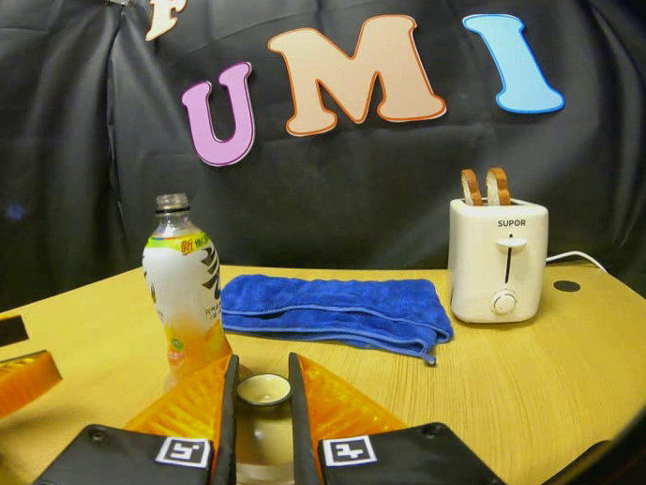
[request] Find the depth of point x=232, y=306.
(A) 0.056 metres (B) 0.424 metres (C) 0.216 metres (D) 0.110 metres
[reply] (B) 0.424 metres
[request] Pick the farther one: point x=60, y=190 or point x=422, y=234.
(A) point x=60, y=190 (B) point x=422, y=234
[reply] (A) point x=60, y=190
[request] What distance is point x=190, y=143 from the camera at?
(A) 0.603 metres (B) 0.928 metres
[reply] (B) 0.928 metres
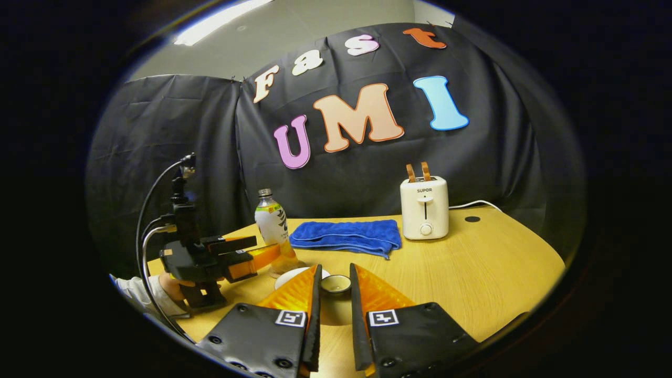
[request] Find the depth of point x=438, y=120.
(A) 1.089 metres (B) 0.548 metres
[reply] (B) 0.548 metres
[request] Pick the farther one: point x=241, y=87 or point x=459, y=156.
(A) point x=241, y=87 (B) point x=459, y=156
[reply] (A) point x=241, y=87
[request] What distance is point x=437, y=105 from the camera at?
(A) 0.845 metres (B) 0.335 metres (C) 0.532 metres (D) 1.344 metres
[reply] (C) 0.532 metres
